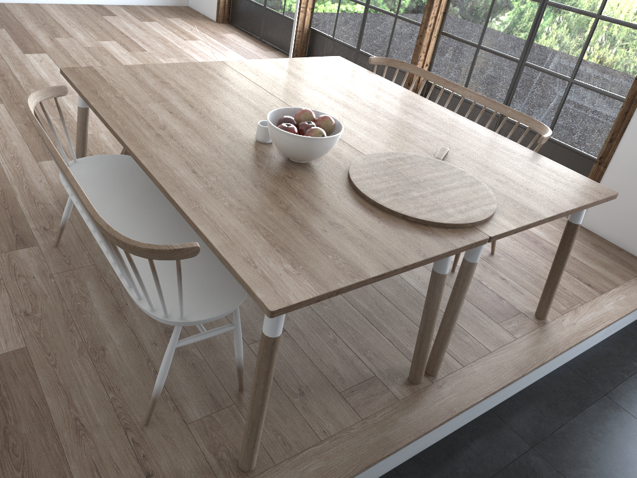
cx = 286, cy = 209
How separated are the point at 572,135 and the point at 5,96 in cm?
424

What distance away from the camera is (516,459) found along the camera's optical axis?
2.24 metres

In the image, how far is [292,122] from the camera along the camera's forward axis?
222 cm

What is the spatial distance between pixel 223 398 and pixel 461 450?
3.27ft

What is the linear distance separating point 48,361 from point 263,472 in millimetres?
944

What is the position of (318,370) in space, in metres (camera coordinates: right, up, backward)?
(0.14, -0.68, -2.31)

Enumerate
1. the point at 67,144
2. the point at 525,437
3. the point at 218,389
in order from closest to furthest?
the point at 218,389 < the point at 525,437 < the point at 67,144

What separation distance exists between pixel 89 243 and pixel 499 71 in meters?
3.26

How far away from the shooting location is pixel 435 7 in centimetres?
450

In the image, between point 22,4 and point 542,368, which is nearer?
point 542,368

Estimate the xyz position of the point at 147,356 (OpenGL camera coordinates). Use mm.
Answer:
(-567, -598, -2240)

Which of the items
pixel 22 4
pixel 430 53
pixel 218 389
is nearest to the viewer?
pixel 218 389

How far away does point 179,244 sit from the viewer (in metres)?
1.55

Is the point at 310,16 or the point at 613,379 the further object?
the point at 310,16

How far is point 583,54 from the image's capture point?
146 inches

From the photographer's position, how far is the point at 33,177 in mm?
3311

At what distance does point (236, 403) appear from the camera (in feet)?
6.90

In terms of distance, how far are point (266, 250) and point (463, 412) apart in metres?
1.19

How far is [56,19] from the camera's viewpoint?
6.39 metres

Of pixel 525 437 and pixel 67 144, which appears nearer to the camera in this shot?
pixel 525 437

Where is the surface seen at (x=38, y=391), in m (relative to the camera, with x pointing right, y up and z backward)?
(-0.91, -0.67, -2.02)

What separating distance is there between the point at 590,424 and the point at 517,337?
0.47 meters

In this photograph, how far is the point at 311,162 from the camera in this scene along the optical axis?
2.28 m
